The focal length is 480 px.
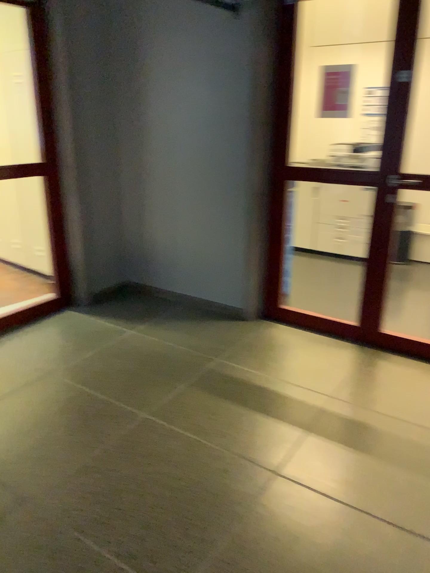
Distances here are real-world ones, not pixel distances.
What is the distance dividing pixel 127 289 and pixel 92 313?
53cm

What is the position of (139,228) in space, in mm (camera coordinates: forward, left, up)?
(3895, 616, 425)

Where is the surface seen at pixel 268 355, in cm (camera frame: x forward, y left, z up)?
(296, -34, -47)

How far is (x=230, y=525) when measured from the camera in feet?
5.66

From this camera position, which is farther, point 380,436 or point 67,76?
point 67,76

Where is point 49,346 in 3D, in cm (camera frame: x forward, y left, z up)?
(304, 105, -43)

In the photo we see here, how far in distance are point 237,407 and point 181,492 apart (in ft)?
2.10

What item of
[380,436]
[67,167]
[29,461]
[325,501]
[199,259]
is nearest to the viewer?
[325,501]

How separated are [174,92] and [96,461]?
2.50m

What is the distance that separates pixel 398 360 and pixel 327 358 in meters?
0.44

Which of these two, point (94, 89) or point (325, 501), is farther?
point (94, 89)

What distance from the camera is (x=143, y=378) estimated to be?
2697 millimetres

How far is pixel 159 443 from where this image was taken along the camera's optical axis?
2.15m

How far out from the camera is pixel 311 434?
2.23 meters

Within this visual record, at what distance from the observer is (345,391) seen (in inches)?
101

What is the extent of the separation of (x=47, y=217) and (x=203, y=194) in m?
1.16

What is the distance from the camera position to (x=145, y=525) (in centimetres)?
172

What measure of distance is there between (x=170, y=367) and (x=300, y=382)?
0.76 m

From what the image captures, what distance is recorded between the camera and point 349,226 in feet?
16.2

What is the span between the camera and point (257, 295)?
3.45 metres

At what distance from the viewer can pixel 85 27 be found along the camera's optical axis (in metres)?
3.29

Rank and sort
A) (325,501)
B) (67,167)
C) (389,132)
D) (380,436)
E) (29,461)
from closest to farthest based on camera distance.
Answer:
(325,501)
(29,461)
(380,436)
(389,132)
(67,167)
